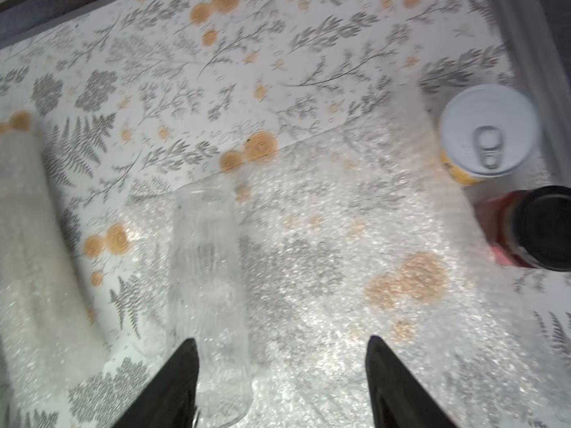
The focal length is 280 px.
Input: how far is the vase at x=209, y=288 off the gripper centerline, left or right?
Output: 8.5cm left
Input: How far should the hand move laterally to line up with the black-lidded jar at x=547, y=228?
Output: 18.7cm right
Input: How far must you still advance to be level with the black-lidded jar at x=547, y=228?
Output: 10.3cm
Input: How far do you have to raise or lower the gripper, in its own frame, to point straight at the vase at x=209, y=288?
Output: 15.0cm down
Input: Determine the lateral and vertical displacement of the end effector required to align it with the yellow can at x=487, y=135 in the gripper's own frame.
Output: 17.3cm right, then 2.7cm up
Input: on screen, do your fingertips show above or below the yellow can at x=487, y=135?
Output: below
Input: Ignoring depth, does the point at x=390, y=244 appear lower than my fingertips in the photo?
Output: no
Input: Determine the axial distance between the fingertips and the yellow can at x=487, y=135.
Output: 16.7cm
